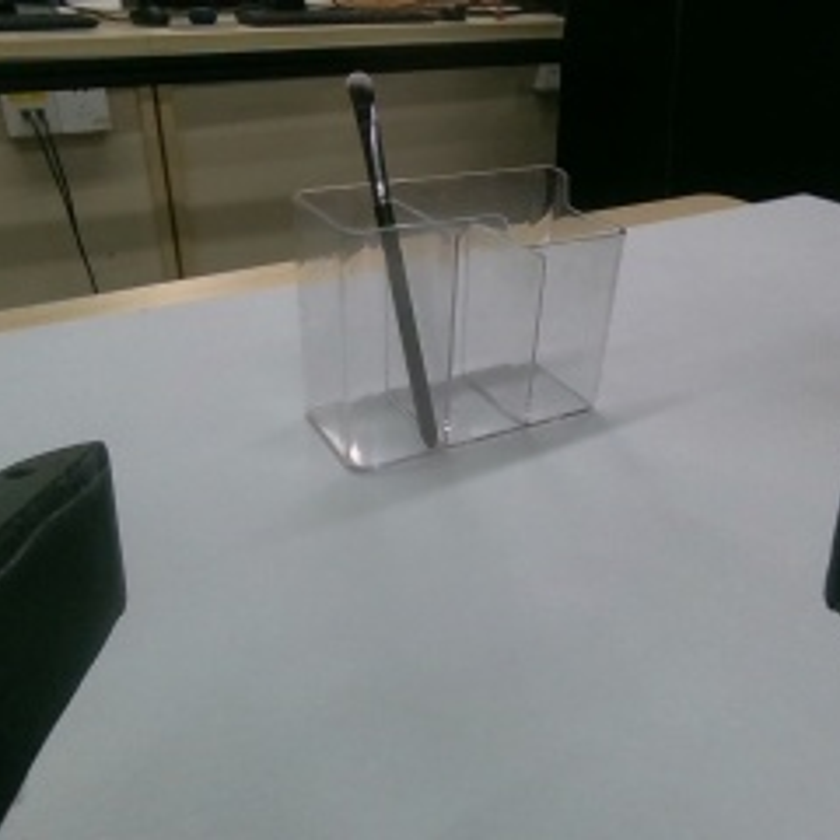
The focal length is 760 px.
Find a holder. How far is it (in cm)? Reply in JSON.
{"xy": [509, 253], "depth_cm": 28.8}
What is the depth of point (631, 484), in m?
0.305
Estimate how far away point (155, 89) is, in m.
1.390
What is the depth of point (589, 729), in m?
0.207
